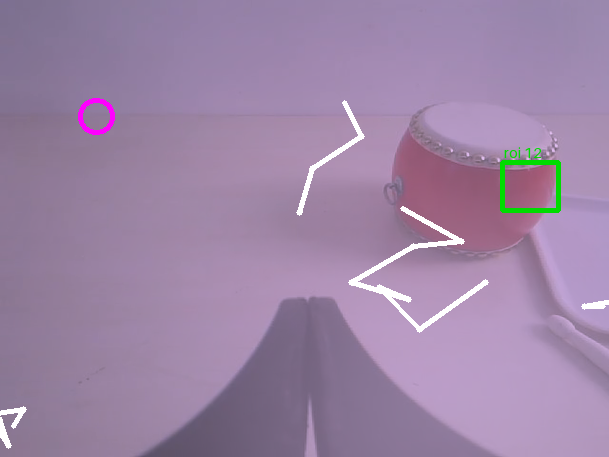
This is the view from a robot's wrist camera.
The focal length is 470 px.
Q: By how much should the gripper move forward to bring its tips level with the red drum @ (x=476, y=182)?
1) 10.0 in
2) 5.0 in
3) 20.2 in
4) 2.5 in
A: 1) 10.0 in
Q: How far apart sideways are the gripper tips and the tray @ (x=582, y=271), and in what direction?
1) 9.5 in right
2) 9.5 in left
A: 1) 9.5 in right
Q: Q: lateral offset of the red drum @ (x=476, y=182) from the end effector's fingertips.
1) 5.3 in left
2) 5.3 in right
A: 2) 5.3 in right
